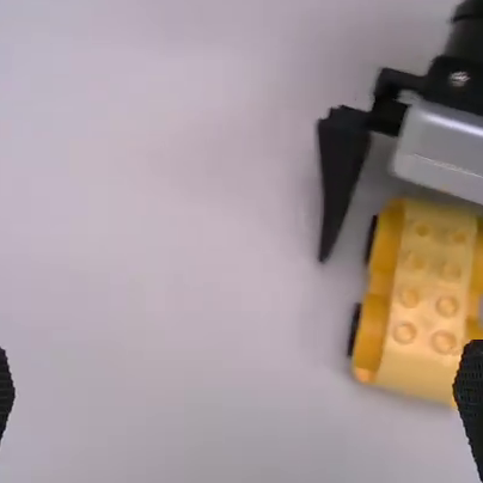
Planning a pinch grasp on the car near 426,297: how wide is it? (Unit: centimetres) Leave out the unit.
5.3
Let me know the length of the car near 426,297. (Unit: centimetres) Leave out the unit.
9.1
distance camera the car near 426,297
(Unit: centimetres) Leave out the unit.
20.7
